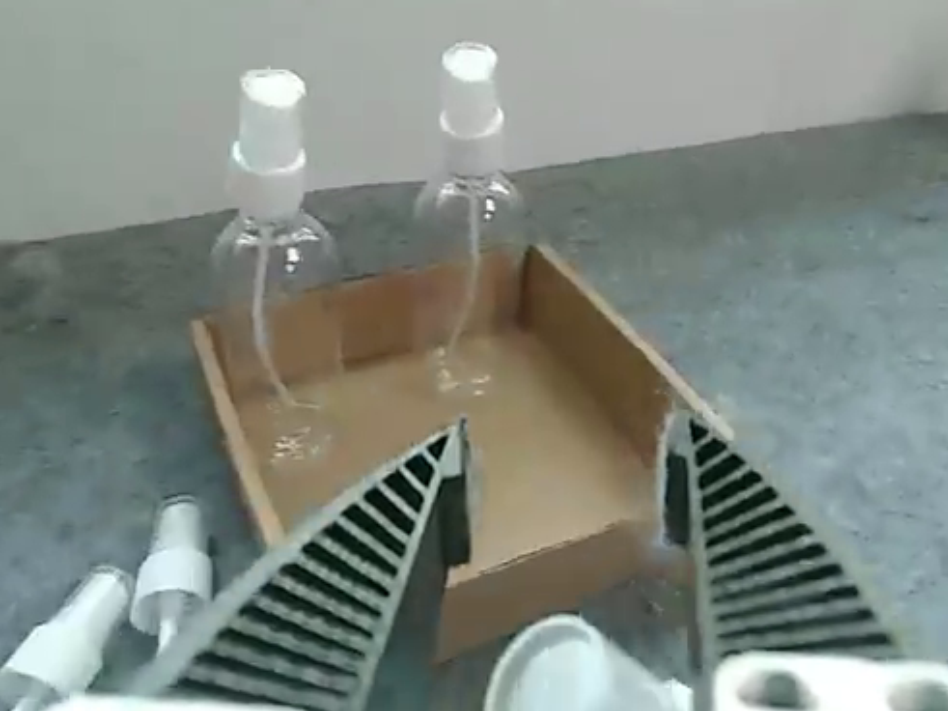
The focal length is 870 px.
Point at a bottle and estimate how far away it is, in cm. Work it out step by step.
Location: (468, 211)
Edges: (416, 219), (524, 219)
Span in pixels = 524 - 416 = 108 px
Real span ≈ 4.0 cm
Distance = focal length · real span / span in pixels = 870 · 4.0 / 108 = 32.2 cm
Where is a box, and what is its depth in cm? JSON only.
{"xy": [566, 431], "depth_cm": 34.9}
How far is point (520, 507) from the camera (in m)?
0.315
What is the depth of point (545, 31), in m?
0.493
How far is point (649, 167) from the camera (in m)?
0.558
